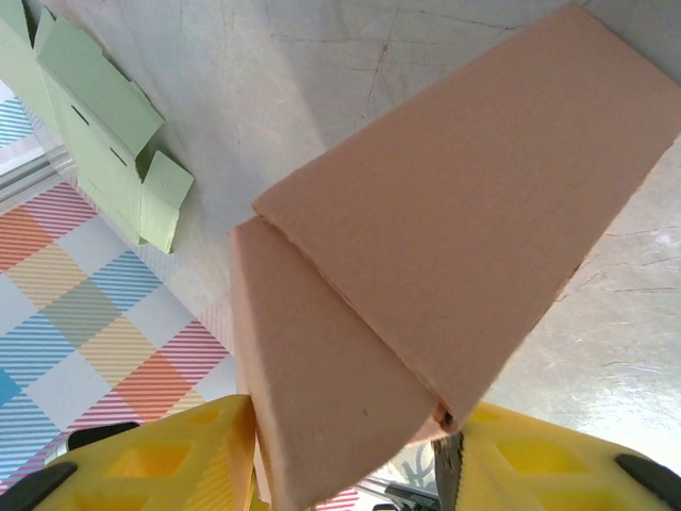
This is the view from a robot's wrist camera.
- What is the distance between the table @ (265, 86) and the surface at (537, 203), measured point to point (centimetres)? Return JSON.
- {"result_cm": 15.7}
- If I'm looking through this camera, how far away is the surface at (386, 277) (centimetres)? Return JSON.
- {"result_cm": 7.5}
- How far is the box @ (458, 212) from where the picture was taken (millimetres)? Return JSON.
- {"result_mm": 80}
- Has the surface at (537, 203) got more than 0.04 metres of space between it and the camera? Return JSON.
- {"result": true}
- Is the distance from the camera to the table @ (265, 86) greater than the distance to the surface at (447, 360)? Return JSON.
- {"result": true}
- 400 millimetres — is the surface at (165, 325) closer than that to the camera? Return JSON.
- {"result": false}
